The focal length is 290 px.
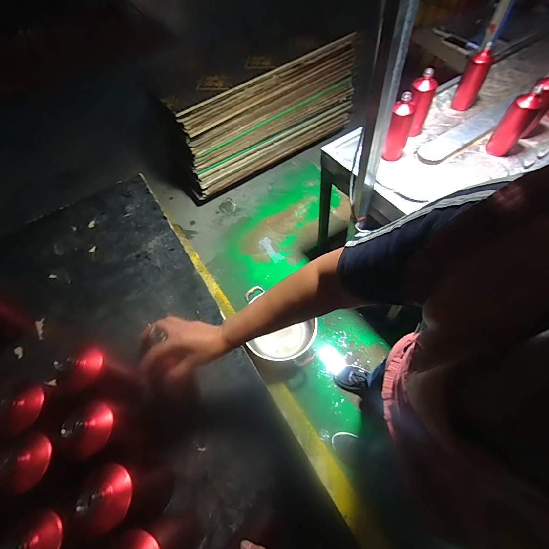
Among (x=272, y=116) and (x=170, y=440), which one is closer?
(x=170, y=440)

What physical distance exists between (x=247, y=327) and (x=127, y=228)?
24.10 inches

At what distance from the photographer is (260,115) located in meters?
1.685

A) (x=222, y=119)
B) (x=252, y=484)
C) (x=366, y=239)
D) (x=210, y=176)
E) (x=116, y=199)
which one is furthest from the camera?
(x=210, y=176)

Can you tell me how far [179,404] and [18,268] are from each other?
617mm

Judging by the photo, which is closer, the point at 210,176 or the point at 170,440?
the point at 170,440

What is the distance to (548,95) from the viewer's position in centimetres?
89.3

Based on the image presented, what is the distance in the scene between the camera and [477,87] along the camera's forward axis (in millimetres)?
1090

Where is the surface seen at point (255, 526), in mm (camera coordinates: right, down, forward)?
(-33, 431, 494)

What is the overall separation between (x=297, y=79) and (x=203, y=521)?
2027mm

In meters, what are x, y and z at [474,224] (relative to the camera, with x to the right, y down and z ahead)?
(0.136, -0.034, 0.197)

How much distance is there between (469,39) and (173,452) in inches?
95.48

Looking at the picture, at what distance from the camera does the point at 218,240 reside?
1772 mm

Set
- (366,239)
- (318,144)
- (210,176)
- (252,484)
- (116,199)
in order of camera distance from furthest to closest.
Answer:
(318,144) > (210,176) > (116,199) > (252,484) > (366,239)

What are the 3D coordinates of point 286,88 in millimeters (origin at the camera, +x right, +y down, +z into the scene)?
(74, -1104, 1716)

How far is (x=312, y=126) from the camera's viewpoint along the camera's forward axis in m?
1.991

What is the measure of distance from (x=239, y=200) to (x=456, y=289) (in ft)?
5.894

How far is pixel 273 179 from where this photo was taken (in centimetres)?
196.5

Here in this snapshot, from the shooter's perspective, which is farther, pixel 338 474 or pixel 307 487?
pixel 338 474

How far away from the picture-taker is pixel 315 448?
1.170 meters

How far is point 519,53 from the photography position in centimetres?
125.9

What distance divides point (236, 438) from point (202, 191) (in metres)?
1.526

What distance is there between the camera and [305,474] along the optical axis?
56.4 centimetres
